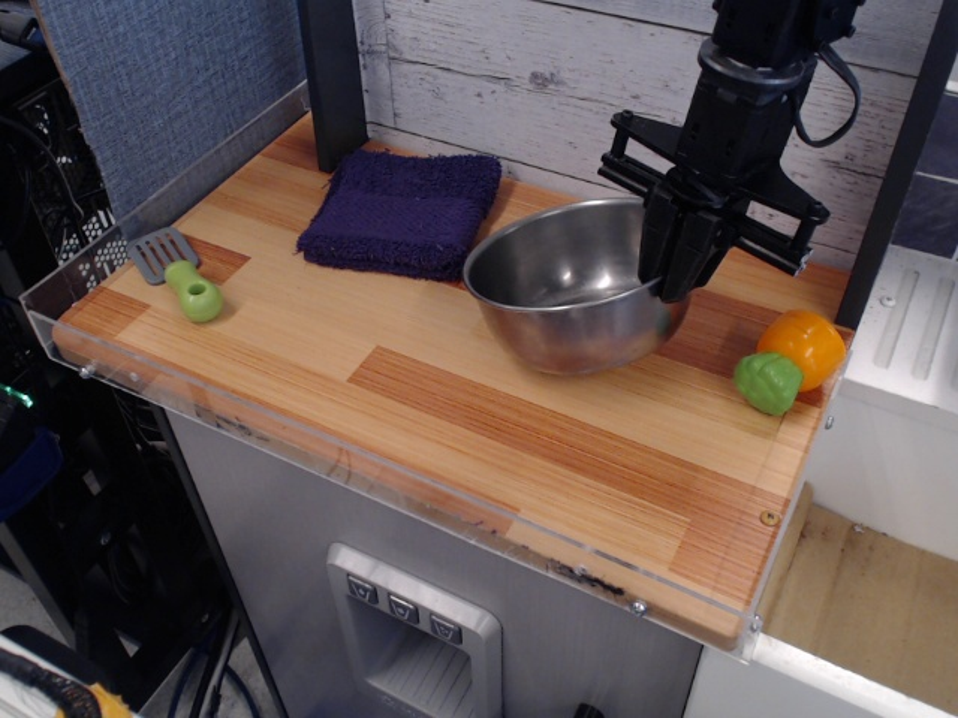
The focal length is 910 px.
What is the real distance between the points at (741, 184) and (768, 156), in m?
0.026
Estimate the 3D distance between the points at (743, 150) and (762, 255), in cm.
4.6
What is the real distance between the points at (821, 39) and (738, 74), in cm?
3.2
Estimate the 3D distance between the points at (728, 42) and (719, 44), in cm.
0.4
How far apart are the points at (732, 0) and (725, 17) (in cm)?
0.6
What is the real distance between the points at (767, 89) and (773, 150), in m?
0.048
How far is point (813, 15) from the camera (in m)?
0.329
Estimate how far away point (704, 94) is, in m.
0.357
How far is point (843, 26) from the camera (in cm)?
34.4
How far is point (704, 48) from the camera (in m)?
0.349
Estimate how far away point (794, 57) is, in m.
0.344
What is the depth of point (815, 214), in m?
0.355
